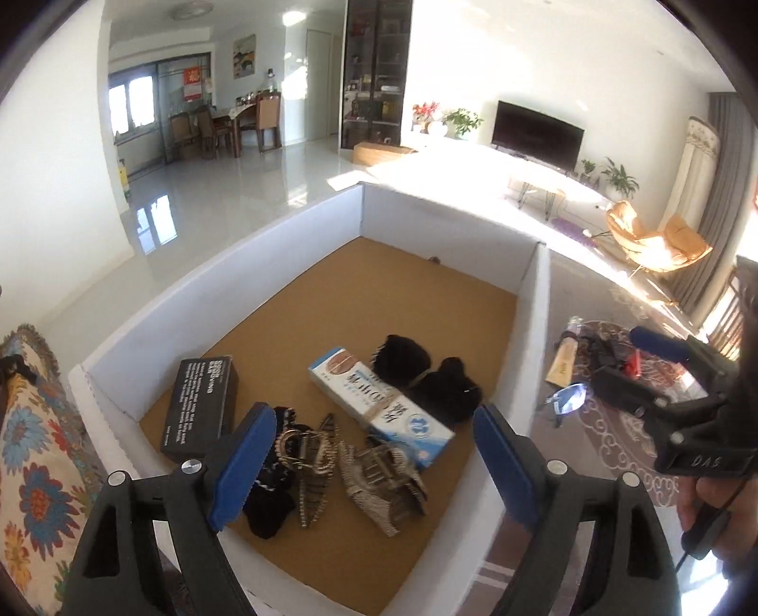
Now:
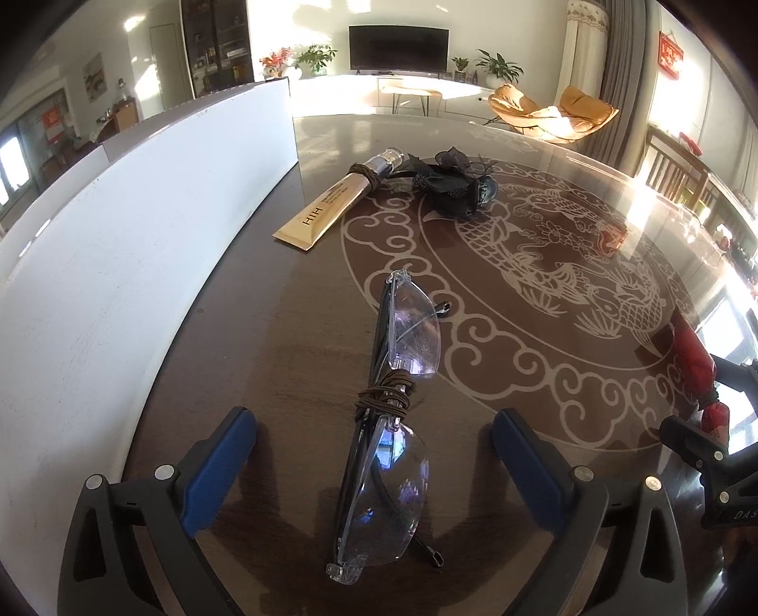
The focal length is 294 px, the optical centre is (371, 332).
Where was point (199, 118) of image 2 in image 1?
[543, 291]
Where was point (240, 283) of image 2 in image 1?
hidden
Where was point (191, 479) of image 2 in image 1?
on the gripper
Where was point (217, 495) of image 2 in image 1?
on the gripper
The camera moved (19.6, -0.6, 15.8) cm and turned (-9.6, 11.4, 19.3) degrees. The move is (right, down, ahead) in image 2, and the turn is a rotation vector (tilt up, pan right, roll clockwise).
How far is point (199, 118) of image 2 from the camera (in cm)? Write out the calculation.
Same point in image 1: (543, 291)
Lens distortion: too large to triangulate
Depth ≈ 11.8 cm
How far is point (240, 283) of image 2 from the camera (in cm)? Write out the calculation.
Same point in image 1: hidden, so can't triangulate
Depth ≈ 17.0 cm
